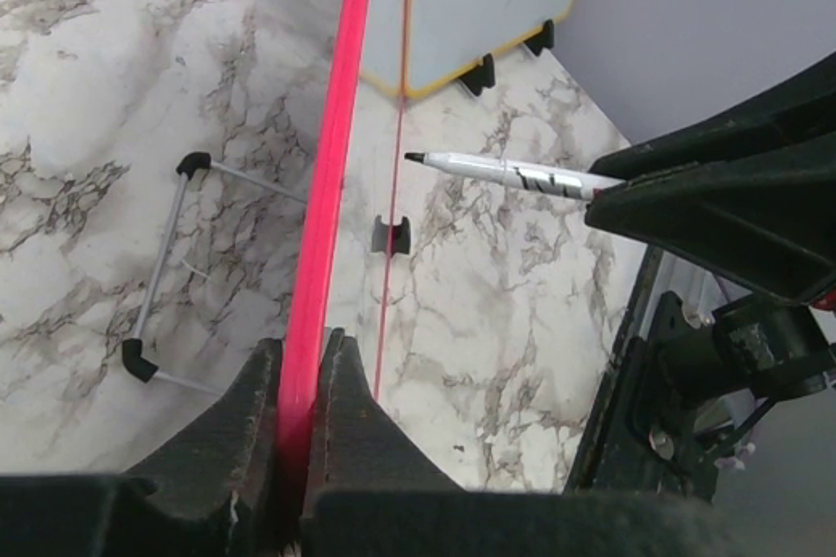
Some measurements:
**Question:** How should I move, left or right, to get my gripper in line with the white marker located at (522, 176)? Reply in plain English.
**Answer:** Measured against the claw, the white marker located at (522, 176) lies right.

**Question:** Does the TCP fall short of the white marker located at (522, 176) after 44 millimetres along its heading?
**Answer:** Yes

